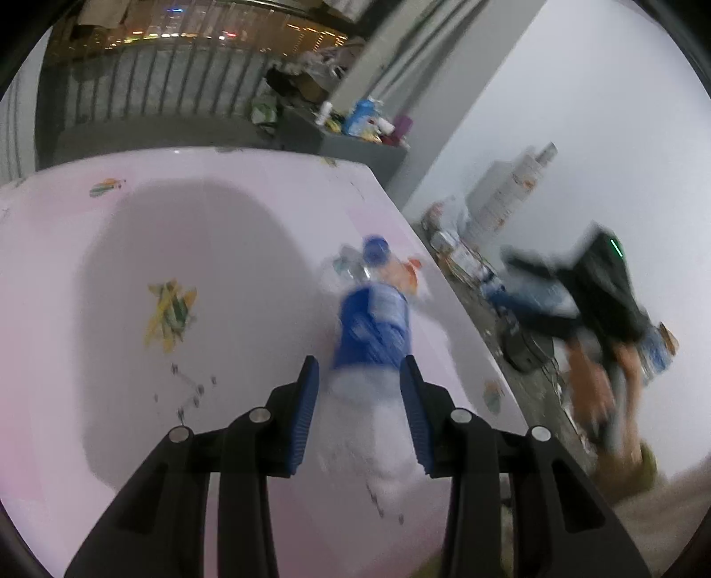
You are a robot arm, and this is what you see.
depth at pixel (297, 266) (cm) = 26.7
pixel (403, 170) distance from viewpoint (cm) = 133.1
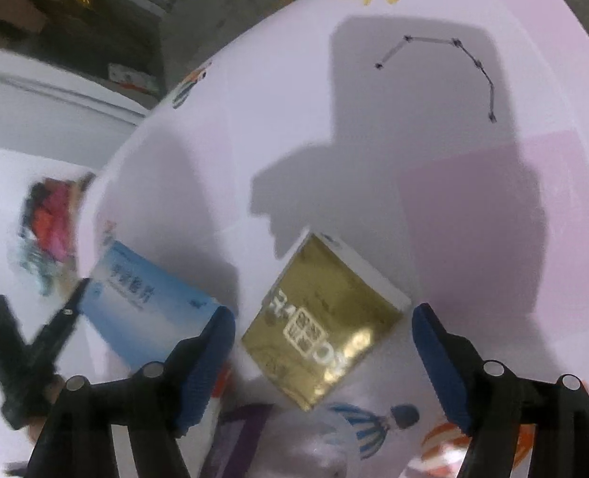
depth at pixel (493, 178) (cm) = 8.3
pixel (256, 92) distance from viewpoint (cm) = 14.4
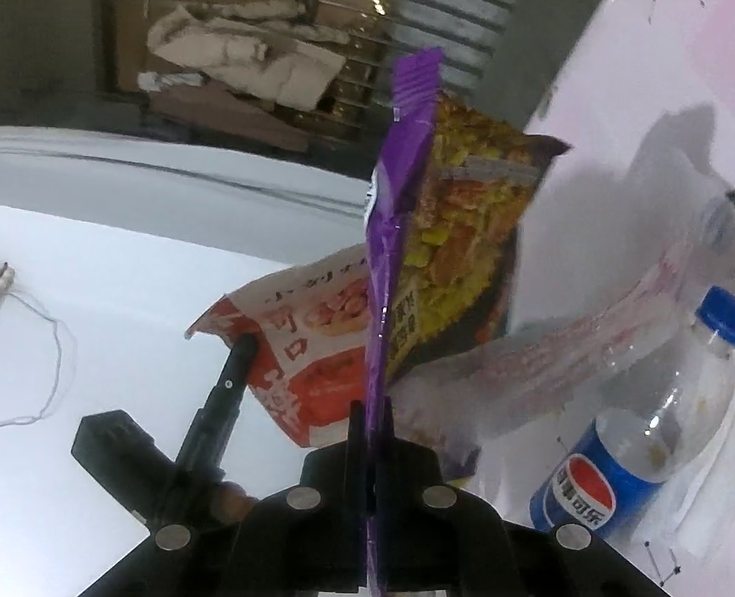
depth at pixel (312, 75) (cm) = 161.6
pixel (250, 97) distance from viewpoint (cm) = 179.0
